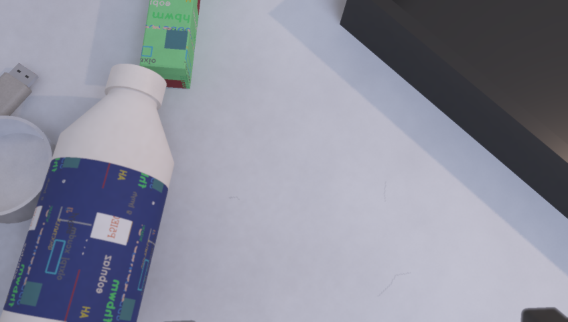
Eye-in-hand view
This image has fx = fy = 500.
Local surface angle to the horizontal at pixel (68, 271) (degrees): 7
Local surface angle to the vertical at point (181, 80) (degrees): 0
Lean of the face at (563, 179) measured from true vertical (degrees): 0
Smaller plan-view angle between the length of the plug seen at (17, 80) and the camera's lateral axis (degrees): 57
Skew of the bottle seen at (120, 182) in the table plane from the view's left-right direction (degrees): 81
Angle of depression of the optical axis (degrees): 71
